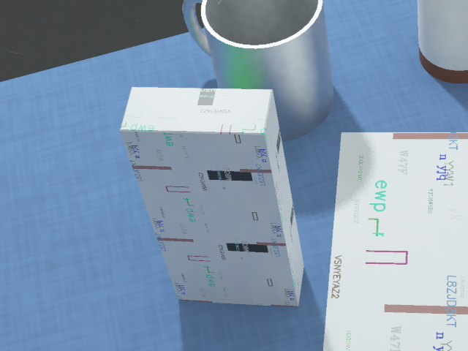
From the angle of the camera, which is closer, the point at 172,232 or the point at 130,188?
the point at 172,232

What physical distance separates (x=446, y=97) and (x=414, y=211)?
11.1 centimetres

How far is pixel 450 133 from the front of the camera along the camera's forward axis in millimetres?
880

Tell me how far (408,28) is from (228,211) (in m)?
0.305

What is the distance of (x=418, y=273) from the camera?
0.809 m

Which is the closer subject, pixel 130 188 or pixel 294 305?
pixel 294 305

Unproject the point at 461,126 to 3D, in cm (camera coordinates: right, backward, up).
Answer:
(17.1, -88.3, 3.7)

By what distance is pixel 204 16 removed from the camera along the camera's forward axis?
846mm

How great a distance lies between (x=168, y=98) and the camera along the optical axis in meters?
0.687

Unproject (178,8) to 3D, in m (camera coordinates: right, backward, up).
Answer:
(-0.101, -2.113, 0.301)

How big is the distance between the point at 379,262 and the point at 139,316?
0.565 ft

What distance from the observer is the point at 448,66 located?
897 millimetres

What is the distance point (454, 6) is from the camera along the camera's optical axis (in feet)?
2.772

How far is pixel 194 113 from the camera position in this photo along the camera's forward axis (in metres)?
0.677

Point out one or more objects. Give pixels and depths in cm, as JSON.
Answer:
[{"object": "box", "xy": [216, 192], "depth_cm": 71.2}]

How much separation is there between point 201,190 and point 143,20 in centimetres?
143.1

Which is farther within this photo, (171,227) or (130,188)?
(130,188)

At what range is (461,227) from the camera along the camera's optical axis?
2.713 feet
